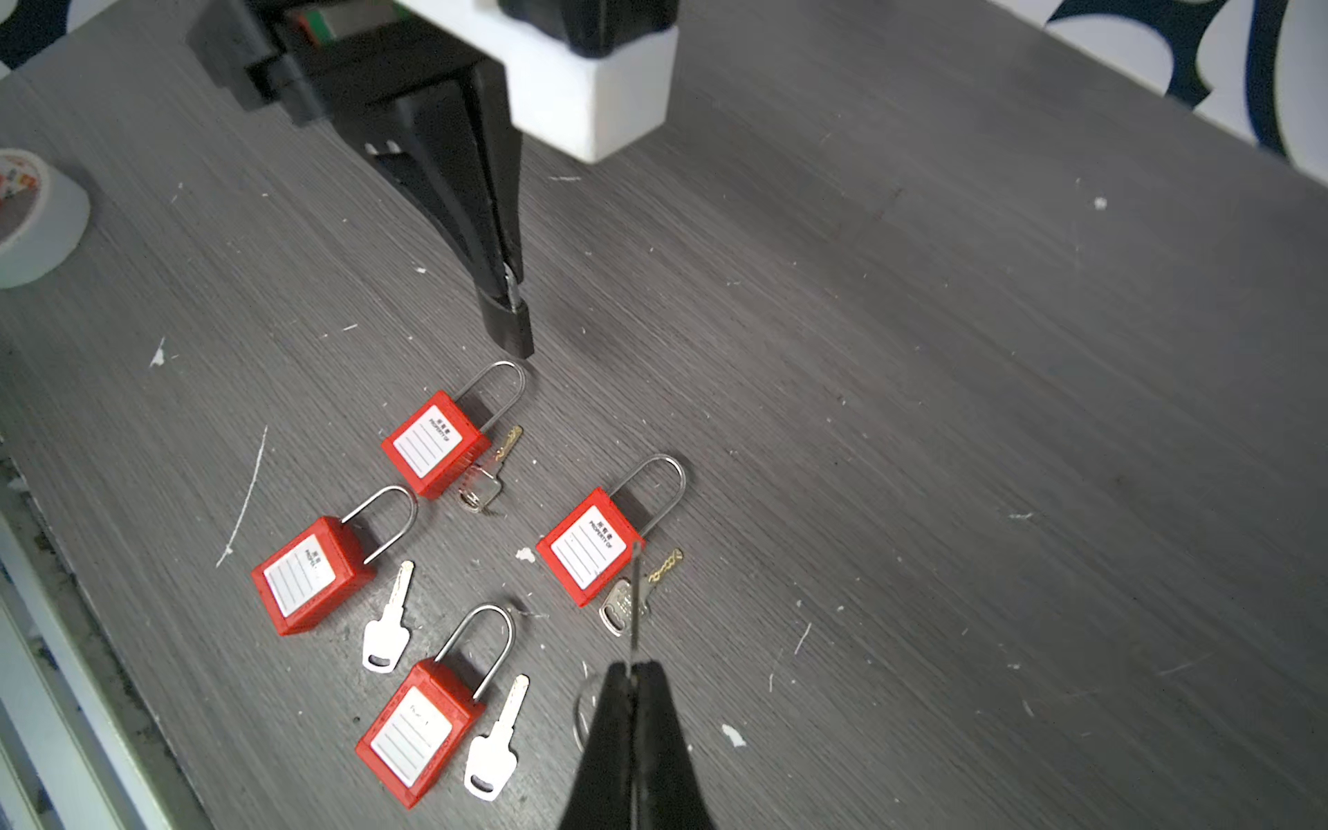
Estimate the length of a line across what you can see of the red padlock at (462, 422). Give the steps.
Physical size ~ 4.2 cm
Edge pixels: (435, 393), (487, 449)
Size in pixels = sqrt((487 - 435)**2 + (449 - 393)**2) = 76 px
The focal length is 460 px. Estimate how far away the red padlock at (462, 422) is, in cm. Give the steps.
Distance from the camera = focal length * physical size / size in pixels = 460 * 4.2 / 76 = 25.4 cm
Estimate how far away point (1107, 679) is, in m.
0.23
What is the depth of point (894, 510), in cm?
25.9
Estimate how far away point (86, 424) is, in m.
0.30
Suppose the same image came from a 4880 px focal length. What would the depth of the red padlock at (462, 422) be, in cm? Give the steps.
Distance from the camera = focal length * physical size / size in pixels = 4880 * 4.2 / 76 = 269.7 cm
